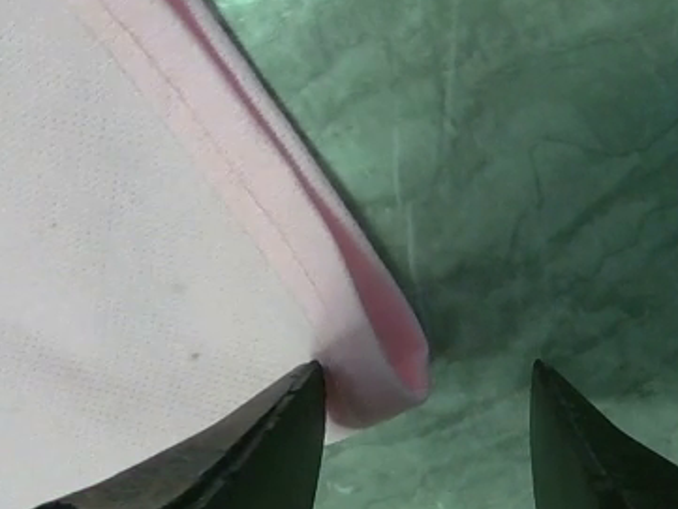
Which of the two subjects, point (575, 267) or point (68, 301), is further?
point (68, 301)

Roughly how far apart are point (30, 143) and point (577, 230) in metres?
0.102

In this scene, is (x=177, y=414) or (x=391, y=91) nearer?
(x=391, y=91)

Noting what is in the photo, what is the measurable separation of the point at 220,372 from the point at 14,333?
0.045 m

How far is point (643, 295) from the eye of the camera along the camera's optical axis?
0.133 meters

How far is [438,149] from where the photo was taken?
0.132 metres

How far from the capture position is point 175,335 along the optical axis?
15.9 centimetres

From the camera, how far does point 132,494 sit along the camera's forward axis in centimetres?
8.7

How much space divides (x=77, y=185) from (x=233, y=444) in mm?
69

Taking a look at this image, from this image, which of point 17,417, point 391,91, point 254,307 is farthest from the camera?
point 17,417

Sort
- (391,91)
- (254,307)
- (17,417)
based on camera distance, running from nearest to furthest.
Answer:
(391,91)
(254,307)
(17,417)

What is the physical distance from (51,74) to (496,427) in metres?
0.109

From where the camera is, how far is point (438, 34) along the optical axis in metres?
0.124

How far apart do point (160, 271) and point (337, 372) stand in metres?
0.040

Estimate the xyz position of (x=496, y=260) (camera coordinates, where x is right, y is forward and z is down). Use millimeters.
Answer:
(30, 138, 1)

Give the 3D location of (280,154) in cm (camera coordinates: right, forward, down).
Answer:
(-1.0, 13.7, -1.8)

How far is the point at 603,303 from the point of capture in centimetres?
13.6

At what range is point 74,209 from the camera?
151 millimetres

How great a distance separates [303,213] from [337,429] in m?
0.051

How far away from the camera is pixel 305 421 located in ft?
0.427

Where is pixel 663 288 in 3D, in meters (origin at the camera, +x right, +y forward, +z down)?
(0.061, 0.131, 0.006)

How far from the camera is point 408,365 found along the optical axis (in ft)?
0.491

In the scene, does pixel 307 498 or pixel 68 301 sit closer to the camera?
pixel 307 498
